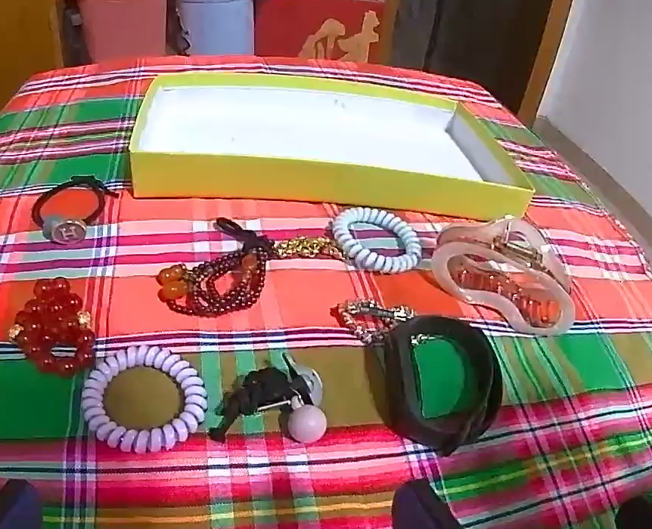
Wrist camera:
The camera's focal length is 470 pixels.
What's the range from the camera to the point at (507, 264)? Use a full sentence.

The distance between the lens and the point at (507, 264) is 24.4 centimeters.

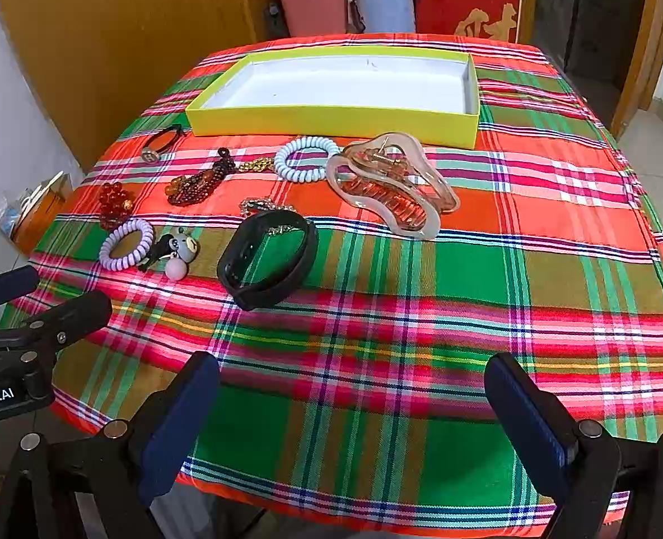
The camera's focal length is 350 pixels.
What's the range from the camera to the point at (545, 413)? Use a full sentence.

The distance between the lens and the point at (545, 413) is 7.3 centimeters.

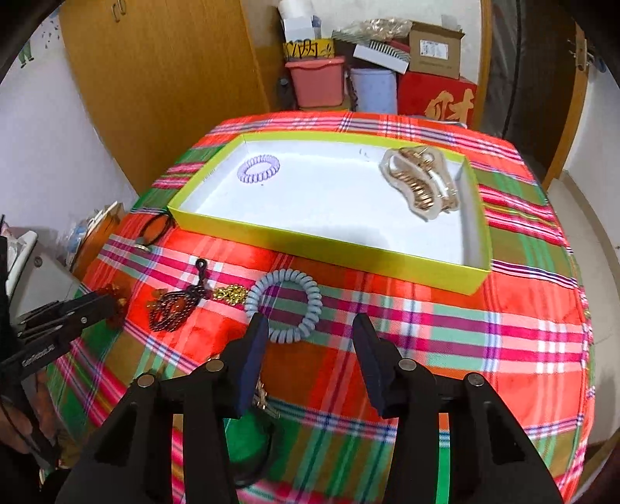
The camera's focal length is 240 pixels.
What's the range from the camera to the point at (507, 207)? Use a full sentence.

The distance between the lens and the point at (507, 207) is 18.8 centimeters.

